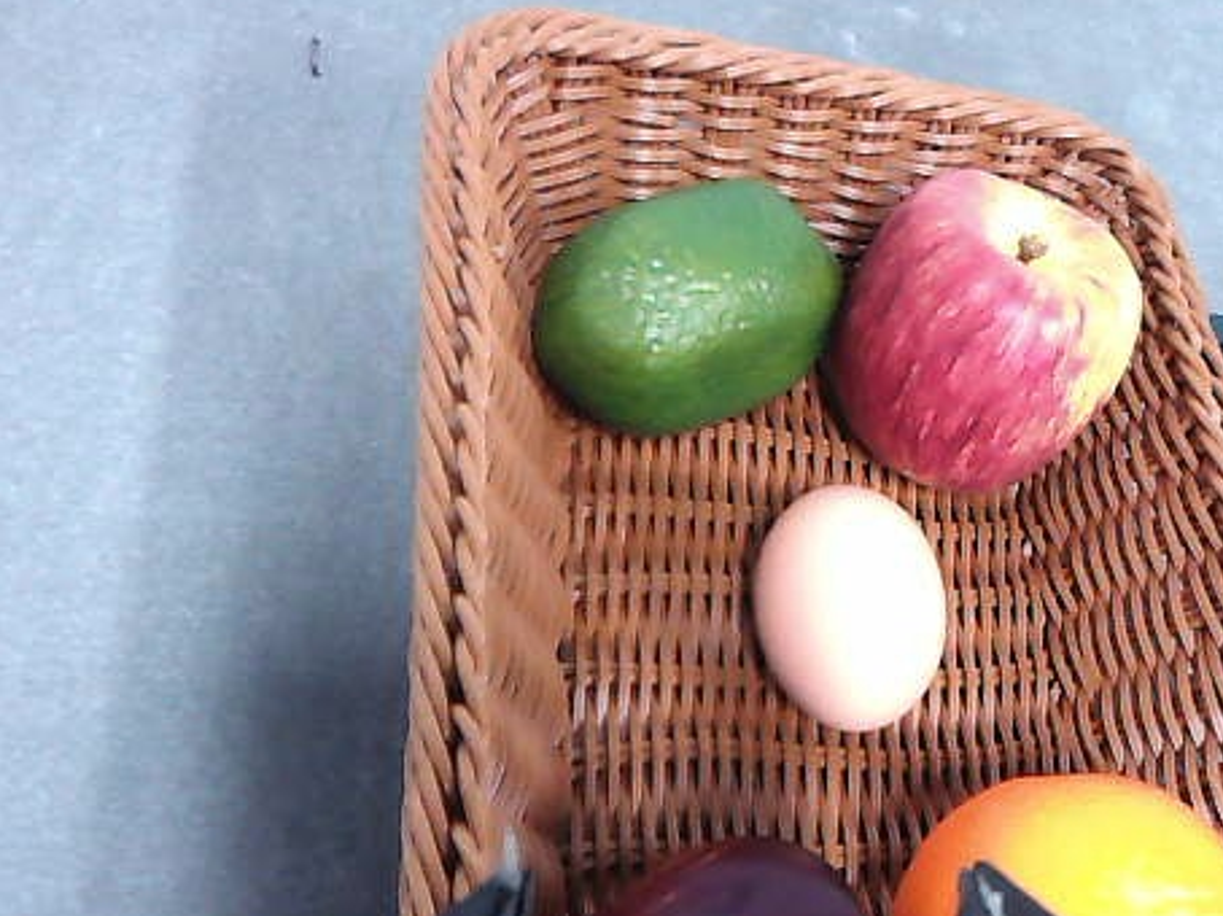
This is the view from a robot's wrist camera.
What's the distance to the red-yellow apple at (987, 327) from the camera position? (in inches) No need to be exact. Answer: About 11 in.
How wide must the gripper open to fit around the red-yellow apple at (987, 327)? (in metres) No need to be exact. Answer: About 0.07 m.
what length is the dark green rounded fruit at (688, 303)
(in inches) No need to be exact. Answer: About 3 in.
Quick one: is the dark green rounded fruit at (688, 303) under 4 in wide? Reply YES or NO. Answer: YES.
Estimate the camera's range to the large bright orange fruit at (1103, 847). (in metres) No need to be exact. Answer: About 0.23 m.
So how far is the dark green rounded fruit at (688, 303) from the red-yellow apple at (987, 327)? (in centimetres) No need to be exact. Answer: About 7 cm.
